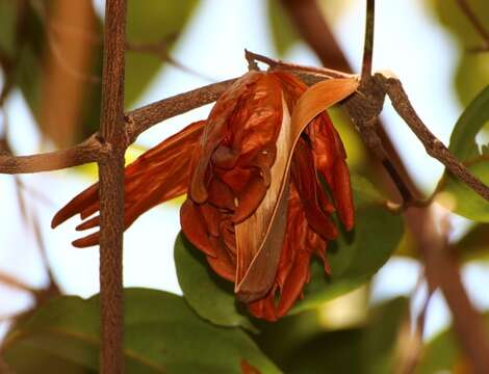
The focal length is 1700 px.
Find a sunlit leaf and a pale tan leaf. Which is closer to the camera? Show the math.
Sunlit leaf: pixel (320, 288), depth ≈ 62.6 cm
Pale tan leaf: pixel (261, 228), depth ≈ 50.6 cm
Compare the depths: 50.6 < 62.6
Closer to the camera: pale tan leaf
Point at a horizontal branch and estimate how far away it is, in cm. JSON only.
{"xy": [172, 107], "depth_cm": 51.4}
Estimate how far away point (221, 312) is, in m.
0.62
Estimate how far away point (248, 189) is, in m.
0.51
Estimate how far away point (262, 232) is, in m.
0.50
